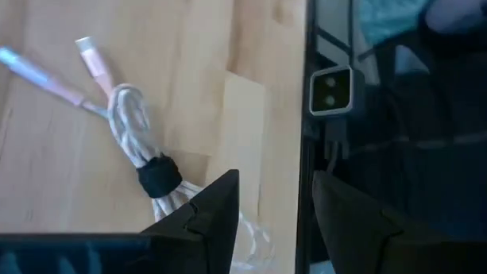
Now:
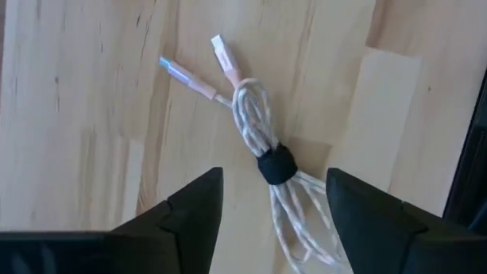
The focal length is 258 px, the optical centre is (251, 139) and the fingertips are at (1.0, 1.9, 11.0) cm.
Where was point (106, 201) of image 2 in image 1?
out of view
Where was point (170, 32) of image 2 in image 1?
[14, 29]
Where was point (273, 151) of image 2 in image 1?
[157, 160]
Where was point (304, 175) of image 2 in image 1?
[189, 184]
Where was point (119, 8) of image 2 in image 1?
out of view
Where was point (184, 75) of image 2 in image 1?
[39, 74]
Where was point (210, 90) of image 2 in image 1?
[76, 95]
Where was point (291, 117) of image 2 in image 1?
[169, 132]
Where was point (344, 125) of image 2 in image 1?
[218, 137]
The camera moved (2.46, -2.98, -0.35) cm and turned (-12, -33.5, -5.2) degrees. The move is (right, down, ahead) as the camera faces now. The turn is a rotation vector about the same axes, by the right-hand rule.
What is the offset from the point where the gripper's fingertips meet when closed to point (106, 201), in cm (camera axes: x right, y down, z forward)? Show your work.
Same point in image 1: out of view, so can't triangulate
Estimated depth ≈ 16.9 cm
Right of the camera = (x - centre x) * depth / focal length = (106 - 251) * 16.9 / 258 = -9.5 cm
Down from the camera = (y - centre y) * depth / focal length = (201 - 139) * 16.9 / 258 = 4.1 cm
Offset = (right, down, depth) - fingertips = (-9.5, 4.1, 16.9) - (1.0, 1.9, 11.0) = (-10.5, 2.2, 5.9) cm
Between the fingers? no
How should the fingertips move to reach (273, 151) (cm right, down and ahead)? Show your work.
Same point in image 1: (157, 160)
Lens distortion: small
Corrected for the turn = (157, 160) rotated by (12, 33.5, 5.2) degrees = (314, 103)
Disparity in y = 103 - 151 = -48 px
Pixels from centre = 103 - 139 = -36 px
Depth = (focal length * move down - pixels from centre * move ahead) / disparity = (258 * (-2.98) - (-36) * (-0.35)) / (-48) = (-768.84 - 12.6) / (-48) = -781.44 / (-48) = 16.3 cm
Right of the camera = (x - centre x) * depth / focal length = (273 - 251) * 16.3 / 258 = 1.4 cm
Down from the camera = (y - centre y) * depth / focal length = (151 - 139) * 16.3 / 258 = 0.8 cm
Offset = (right, down, depth) - fingertips = (1.4, 0.8, 16.3) - (1.0, 1.9, 11.0) = (0.4, -1.1, 5.3) cm
Between the fingers? no
